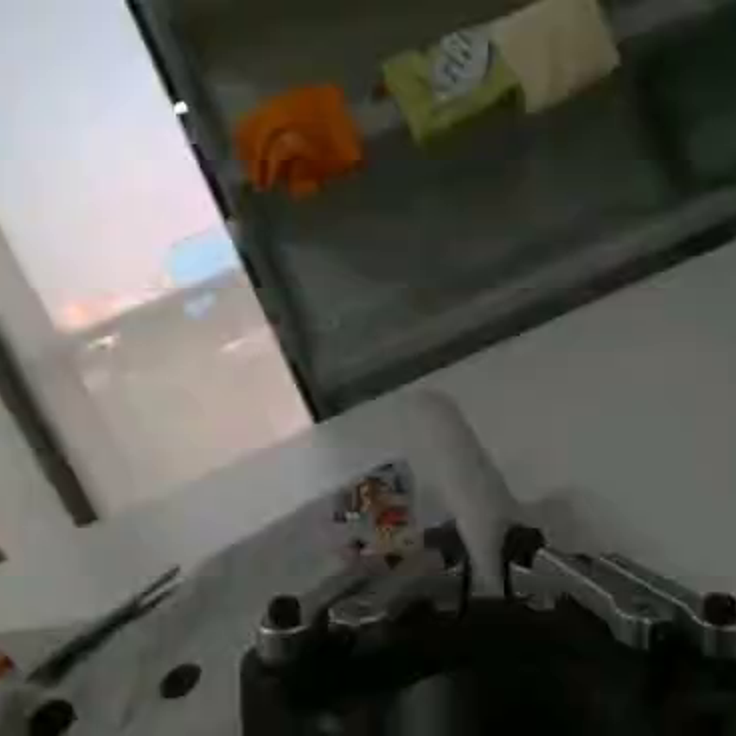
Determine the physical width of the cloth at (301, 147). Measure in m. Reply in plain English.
Something like 0.182 m.

